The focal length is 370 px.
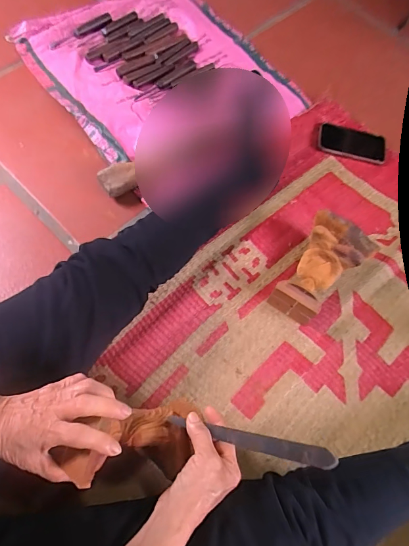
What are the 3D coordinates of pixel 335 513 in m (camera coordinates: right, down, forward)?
(0.147, 0.271, 0.408)

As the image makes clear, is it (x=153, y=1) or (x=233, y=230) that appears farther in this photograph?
(x=153, y=1)

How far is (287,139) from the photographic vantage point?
788mm

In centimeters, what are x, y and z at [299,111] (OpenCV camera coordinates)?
(21.4, -36.3, 83.0)

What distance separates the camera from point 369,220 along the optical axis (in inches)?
28.53

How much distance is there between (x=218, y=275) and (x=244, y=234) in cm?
10.0

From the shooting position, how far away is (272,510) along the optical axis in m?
0.39

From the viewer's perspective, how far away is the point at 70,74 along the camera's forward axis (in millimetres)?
829

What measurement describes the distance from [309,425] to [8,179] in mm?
699

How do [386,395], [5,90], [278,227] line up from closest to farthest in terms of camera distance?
[386,395], [278,227], [5,90]

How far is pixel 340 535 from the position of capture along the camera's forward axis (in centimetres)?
40.9

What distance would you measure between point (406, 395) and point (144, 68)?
2.787 feet

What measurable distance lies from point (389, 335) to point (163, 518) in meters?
0.47

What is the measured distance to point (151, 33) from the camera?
34.94 inches

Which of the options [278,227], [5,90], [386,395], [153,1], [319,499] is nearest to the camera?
[319,499]

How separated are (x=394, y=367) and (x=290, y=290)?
22.5cm

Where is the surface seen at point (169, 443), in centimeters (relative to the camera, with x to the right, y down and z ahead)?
(-4.2, 20.8, 44.2)

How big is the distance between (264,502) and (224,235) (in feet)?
1.42

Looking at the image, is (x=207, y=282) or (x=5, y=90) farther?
(x=5, y=90)

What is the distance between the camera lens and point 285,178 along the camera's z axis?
75.2 centimetres

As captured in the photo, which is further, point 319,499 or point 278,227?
point 278,227

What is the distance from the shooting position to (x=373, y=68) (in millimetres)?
863

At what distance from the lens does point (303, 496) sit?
1.369 feet
